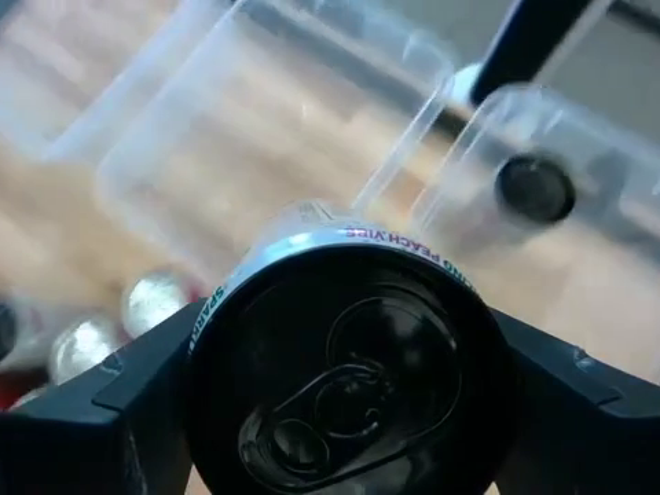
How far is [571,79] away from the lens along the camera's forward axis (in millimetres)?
1466

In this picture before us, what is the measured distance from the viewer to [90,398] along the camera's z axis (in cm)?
6.0

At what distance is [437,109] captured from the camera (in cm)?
50.4

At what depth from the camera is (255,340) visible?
77 mm

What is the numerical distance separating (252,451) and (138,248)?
0.449 meters

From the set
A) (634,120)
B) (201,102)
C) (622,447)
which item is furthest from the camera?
(634,120)

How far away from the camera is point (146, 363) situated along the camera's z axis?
71 millimetres

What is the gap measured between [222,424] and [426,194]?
43.6 cm

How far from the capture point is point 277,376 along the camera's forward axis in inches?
3.04

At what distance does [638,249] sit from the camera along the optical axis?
0.466 m

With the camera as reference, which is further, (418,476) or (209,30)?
(209,30)

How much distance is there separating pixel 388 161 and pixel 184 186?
22.8cm

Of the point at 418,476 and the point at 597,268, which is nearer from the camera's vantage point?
the point at 418,476

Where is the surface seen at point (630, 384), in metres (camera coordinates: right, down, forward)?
(0.045, 0.021, 0.070)

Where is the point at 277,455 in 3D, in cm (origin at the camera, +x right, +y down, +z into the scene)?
(-0.9, 3.7, 7.8)

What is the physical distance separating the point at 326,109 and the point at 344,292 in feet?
1.520

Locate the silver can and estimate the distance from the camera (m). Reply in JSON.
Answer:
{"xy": [340, 365], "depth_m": 0.078}

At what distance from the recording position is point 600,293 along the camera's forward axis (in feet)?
1.504
